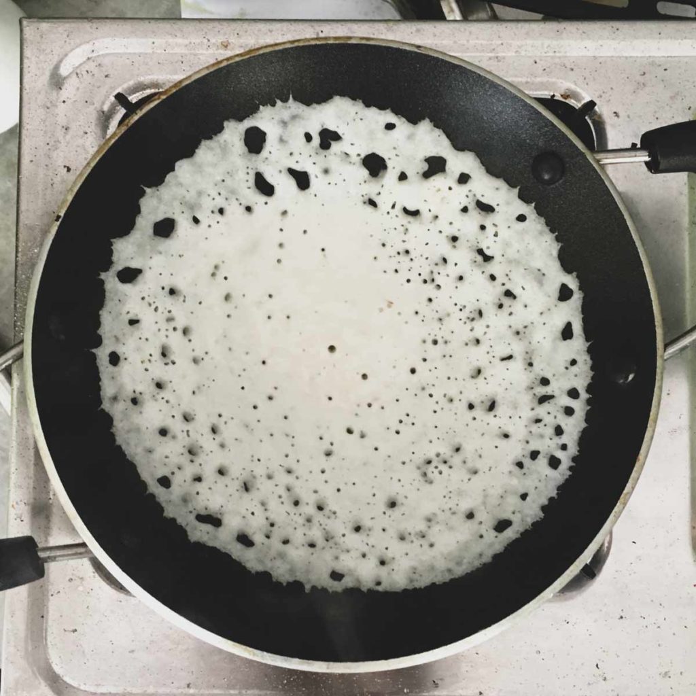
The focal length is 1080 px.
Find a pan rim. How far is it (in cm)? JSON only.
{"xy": [267, 655], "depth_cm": 43.5}
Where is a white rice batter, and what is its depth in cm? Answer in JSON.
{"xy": [343, 351], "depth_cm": 48.9}
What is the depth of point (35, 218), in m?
0.469
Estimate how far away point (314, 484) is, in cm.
48.0
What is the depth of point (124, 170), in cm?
46.0
